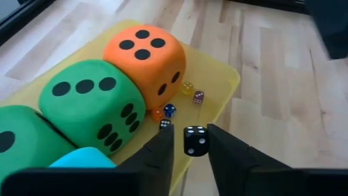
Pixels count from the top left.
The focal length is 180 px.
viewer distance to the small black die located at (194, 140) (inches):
3.9
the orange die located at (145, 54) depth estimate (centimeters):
19.2
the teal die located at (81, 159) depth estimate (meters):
0.125
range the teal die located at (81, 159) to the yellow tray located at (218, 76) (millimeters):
178
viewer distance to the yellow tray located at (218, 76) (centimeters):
23.1
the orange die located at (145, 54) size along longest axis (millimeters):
105
